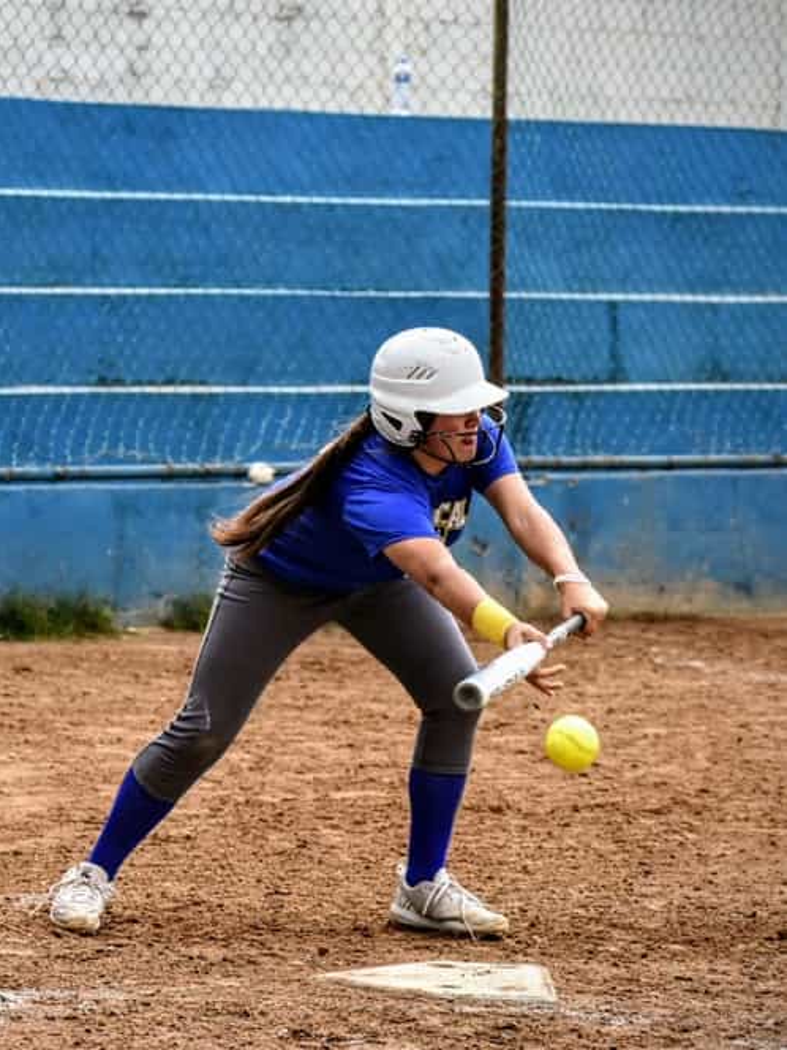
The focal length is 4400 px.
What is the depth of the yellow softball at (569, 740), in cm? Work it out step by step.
Opposite edges: (572, 714), (572, 773)
True size ≈ 12.9 cm
Apparent size = 773 - 714 = 59 px
Depth = focal length * true size / apparent size = 4400 * 12.9 / 59 = 962.0 cm
